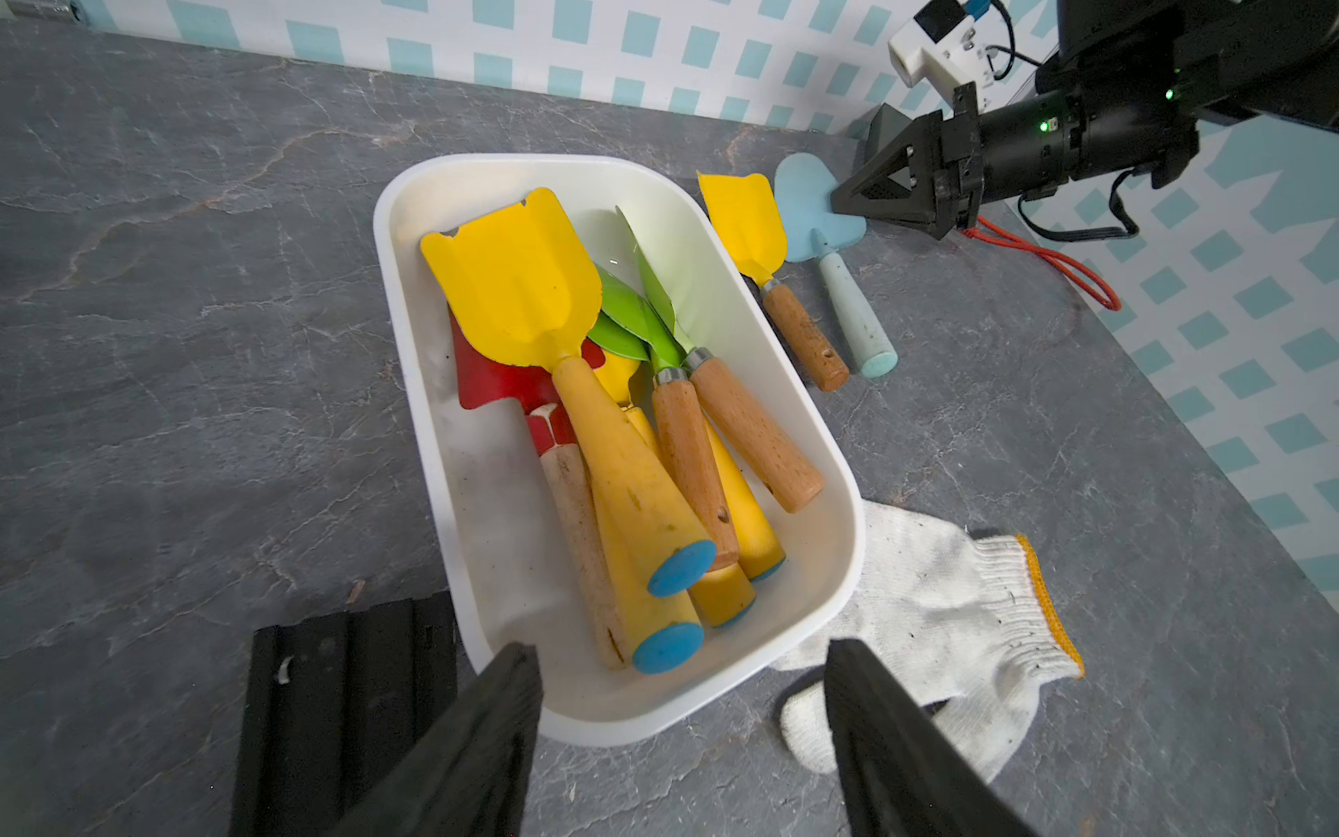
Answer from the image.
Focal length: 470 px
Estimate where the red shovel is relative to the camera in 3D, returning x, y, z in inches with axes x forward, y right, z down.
(8.4, -3.3, -0.4)

